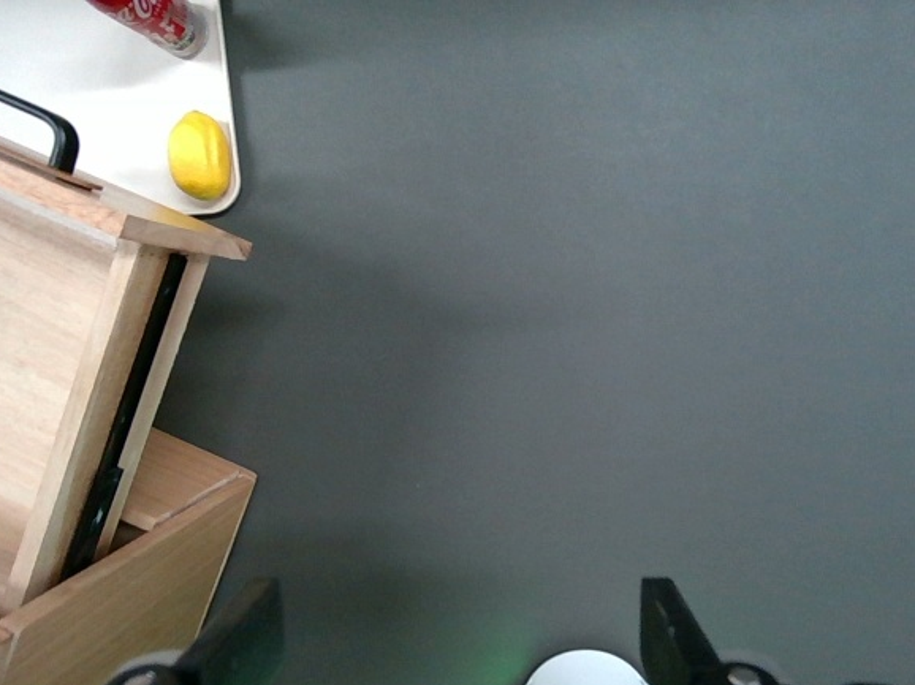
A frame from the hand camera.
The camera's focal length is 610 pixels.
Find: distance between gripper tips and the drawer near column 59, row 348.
About 43.7 centimeters from the drawer near column 59, row 348.
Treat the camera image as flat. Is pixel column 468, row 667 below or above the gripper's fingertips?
In the camera image, pixel column 468, row 667 is below the gripper's fingertips.
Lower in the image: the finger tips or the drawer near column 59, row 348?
In the image, the finger tips appear lower than the drawer near column 59, row 348.
